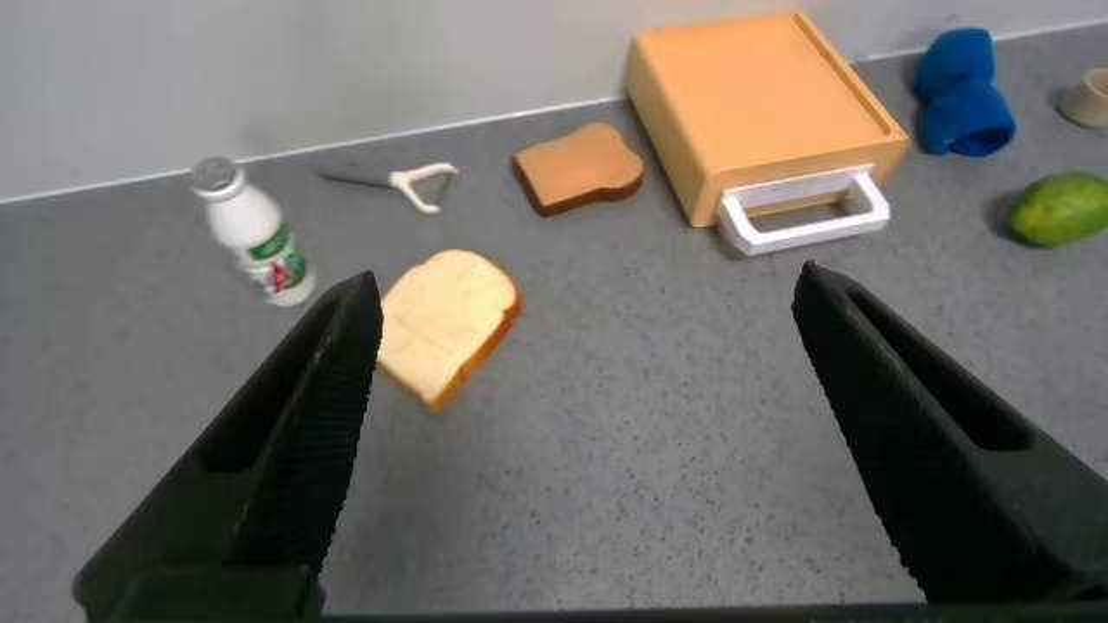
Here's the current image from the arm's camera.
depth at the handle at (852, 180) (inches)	20.5
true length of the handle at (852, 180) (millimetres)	151
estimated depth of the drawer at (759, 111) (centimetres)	52.4
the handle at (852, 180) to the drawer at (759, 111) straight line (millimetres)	109
